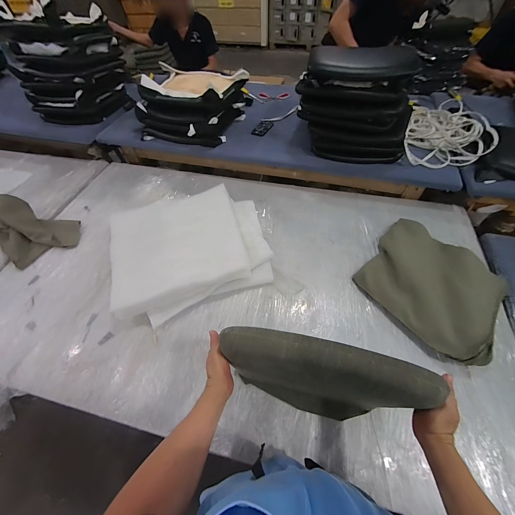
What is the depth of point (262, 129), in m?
1.418
